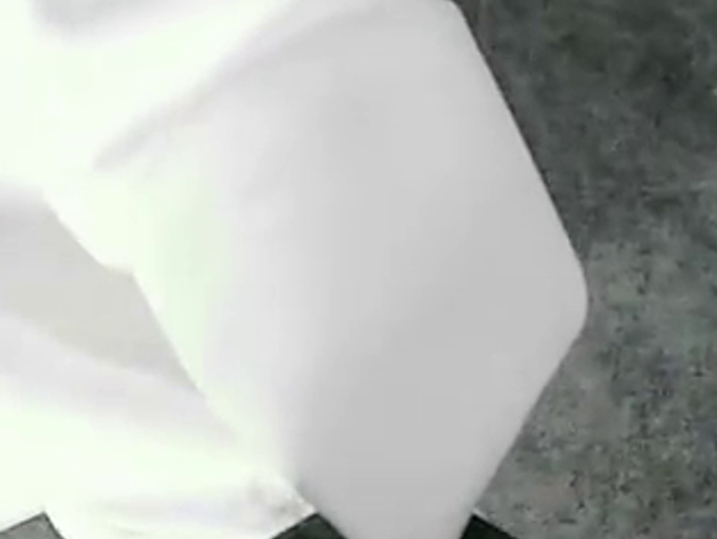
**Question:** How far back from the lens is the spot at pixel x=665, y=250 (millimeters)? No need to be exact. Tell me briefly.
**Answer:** 185 millimetres from the camera.

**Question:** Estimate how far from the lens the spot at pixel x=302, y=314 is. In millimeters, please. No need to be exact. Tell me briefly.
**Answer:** About 137 millimetres.

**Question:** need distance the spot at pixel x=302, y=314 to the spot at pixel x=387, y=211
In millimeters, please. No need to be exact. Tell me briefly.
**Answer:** Just about 18 millimetres.

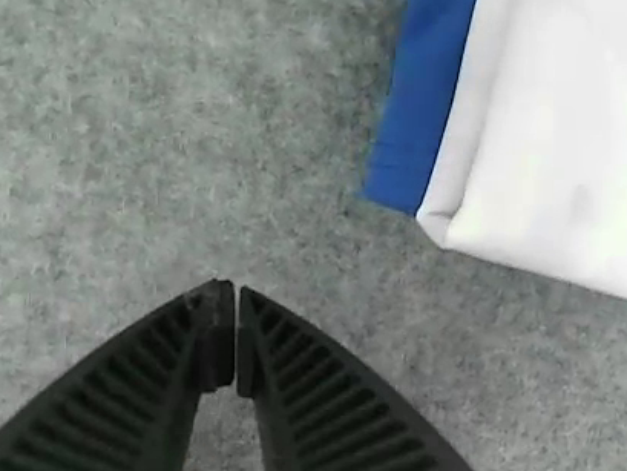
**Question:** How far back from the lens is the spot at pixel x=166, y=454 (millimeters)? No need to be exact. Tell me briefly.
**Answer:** 99 millimetres from the camera.

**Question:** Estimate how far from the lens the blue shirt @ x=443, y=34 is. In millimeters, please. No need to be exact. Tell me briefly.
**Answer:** About 198 millimetres.

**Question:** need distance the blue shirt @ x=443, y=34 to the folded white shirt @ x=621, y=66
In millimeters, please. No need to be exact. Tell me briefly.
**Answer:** Just about 48 millimetres.

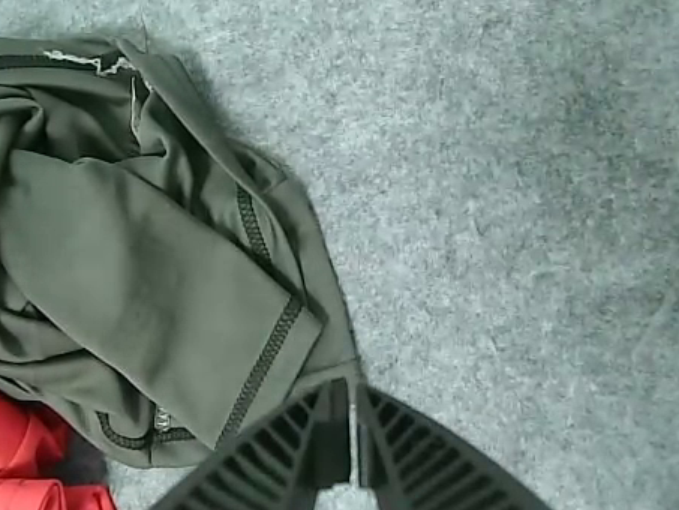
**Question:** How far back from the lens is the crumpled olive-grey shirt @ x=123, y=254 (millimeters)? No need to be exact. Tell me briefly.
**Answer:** 258 millimetres from the camera.

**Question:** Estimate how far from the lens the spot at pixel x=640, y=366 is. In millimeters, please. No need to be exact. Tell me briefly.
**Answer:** About 257 millimetres.

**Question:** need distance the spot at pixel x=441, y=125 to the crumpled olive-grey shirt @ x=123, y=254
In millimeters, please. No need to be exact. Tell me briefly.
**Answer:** Just about 135 millimetres.

